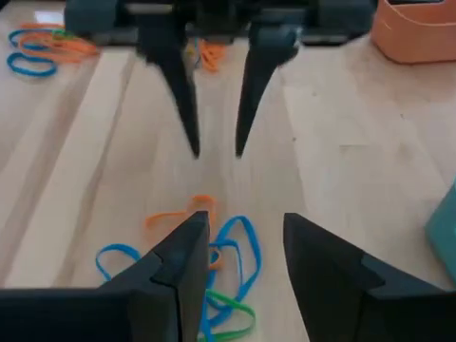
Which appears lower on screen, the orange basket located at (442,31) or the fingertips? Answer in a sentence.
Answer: In the shot, the fingertips appear lower than the orange basket located at (442,31).
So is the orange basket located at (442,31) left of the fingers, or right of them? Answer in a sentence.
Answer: Relative to the gripper, the orange basket located at (442,31) is on the right.
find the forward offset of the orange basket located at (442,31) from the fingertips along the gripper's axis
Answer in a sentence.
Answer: In the gripper's forward direction, the gap from the tips to the orange basket located at (442,31) measures 12.5 inches.
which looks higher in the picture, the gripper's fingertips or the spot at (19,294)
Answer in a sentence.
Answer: The gripper's fingertips are higher in the picture.
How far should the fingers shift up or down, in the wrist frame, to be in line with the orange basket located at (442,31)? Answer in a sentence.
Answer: Viewed through the wrist-mounted camera, the orange basket located at (442,31) is displaced vertically from the gripper's boresight by 3.4 inches up.
